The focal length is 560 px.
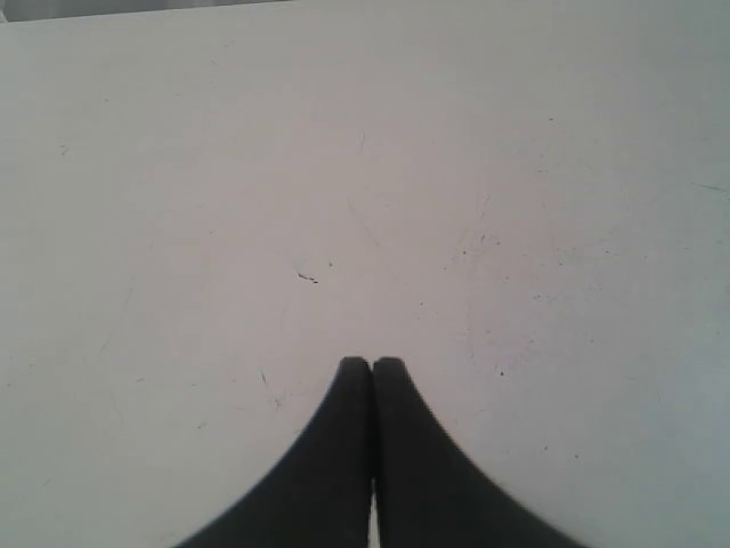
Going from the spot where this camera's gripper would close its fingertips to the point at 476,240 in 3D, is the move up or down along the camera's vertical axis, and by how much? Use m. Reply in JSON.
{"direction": "up", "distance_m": 0.037}

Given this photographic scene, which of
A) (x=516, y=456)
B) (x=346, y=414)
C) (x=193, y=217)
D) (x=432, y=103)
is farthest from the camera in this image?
(x=432, y=103)

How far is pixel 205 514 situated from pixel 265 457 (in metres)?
0.03

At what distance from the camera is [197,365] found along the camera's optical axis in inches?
11.22

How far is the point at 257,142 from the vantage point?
42.0 cm

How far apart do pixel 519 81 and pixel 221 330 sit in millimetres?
312

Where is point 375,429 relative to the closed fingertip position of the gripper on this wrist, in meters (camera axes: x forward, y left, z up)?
(-0.028, 0.000, 0.002)

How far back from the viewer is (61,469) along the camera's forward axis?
25.8 centimetres

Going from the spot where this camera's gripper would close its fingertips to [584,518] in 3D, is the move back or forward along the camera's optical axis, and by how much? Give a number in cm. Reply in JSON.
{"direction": "forward", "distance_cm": 10.7}

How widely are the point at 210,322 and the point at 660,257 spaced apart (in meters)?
0.25

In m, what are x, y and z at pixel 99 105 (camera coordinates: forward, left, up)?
(0.470, 0.218, 0.118)

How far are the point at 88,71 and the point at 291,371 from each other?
1.266ft

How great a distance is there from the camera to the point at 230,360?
286 mm

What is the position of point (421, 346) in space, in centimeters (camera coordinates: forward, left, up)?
(28.2, -2.9, -4.9)

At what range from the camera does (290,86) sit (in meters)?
0.47

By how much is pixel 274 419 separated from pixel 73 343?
123 mm

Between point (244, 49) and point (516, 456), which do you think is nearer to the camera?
point (516, 456)

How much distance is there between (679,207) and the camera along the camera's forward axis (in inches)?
13.24

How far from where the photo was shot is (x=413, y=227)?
1.125ft

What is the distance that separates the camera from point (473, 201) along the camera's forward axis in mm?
357

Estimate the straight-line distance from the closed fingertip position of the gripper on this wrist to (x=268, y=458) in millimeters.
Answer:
152

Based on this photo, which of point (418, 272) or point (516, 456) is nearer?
point (516, 456)

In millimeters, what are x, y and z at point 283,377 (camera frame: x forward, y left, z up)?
(276, 39, -63)

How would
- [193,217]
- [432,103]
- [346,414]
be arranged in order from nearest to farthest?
[346,414] → [193,217] → [432,103]

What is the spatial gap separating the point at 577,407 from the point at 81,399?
237 mm

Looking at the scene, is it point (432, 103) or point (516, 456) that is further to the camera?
point (432, 103)

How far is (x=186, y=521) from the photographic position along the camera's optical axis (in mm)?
238
